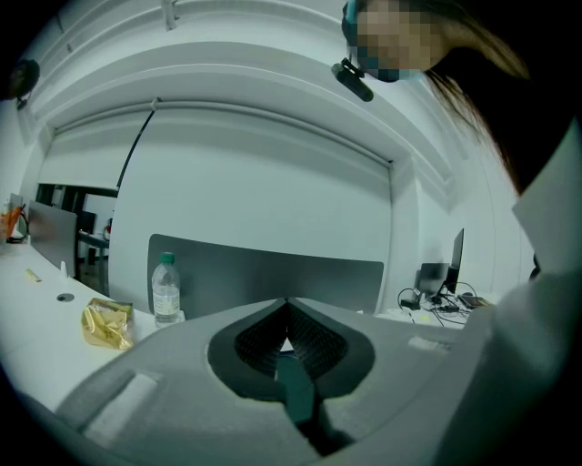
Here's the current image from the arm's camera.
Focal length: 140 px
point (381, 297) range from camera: 0.852 meters
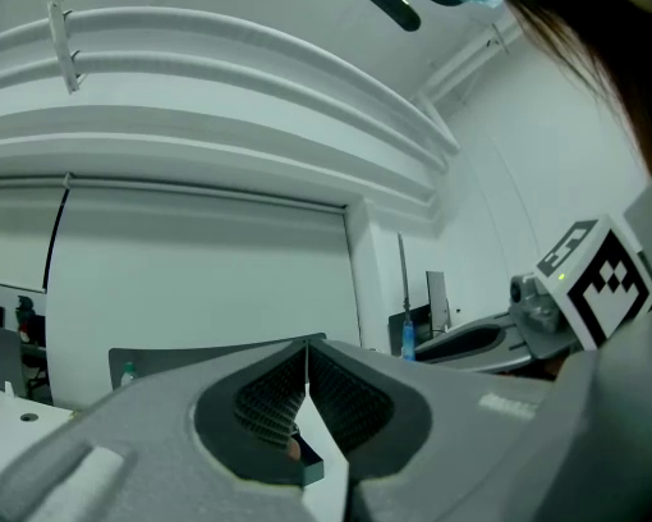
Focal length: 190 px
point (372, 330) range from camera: 1.189 meters
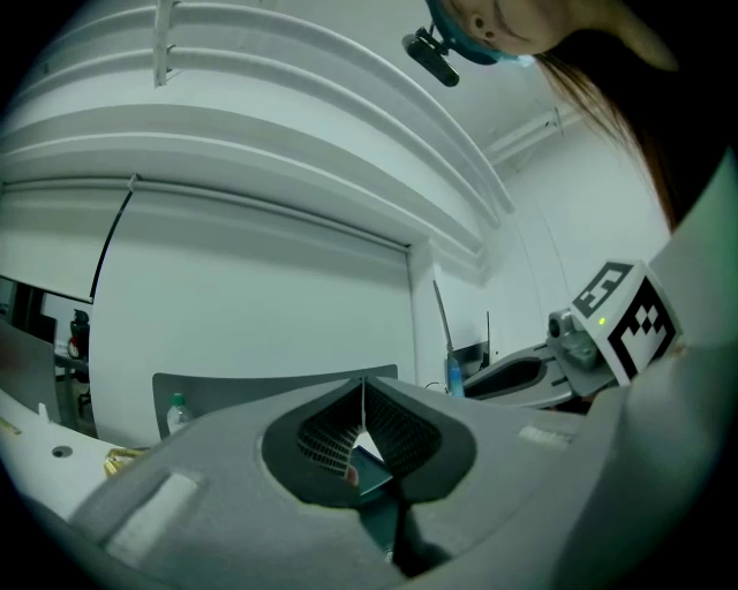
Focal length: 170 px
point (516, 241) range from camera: 1.573 meters
